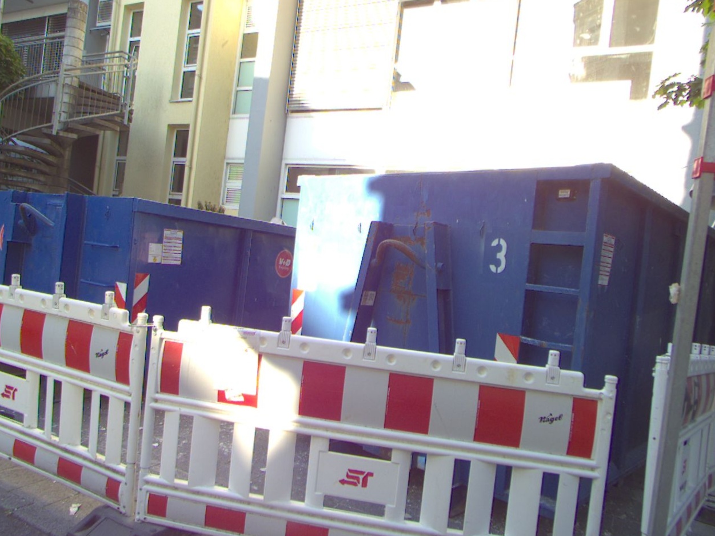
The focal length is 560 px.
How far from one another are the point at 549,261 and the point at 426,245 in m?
0.78

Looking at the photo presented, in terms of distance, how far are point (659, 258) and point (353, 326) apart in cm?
229

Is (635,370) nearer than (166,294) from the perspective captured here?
Yes

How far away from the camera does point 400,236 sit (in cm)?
395

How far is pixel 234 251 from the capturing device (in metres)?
5.41

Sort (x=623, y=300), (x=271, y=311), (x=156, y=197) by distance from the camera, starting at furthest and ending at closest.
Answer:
(x=156, y=197), (x=271, y=311), (x=623, y=300)

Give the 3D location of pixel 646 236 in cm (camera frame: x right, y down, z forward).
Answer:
(190, -20, 384)

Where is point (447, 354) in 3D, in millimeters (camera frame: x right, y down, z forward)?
(571, 529, 3626)

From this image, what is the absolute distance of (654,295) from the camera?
168 inches

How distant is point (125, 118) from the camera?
10.7m

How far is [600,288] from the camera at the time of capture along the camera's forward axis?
320 centimetres

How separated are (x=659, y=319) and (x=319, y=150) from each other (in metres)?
8.52

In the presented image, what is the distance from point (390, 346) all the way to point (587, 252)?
1.40 m

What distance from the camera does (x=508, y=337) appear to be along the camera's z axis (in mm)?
3364

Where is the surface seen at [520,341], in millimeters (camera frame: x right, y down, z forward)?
(946, 411, 3338)

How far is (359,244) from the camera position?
4.18 metres

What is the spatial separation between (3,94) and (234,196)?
4872mm

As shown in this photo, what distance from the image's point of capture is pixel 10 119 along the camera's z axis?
499 inches

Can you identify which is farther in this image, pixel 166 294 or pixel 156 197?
pixel 156 197

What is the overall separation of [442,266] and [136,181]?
1112 centimetres

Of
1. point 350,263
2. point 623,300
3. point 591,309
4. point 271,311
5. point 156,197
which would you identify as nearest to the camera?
point 591,309

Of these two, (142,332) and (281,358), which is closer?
(142,332)

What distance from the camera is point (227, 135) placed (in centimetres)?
1296
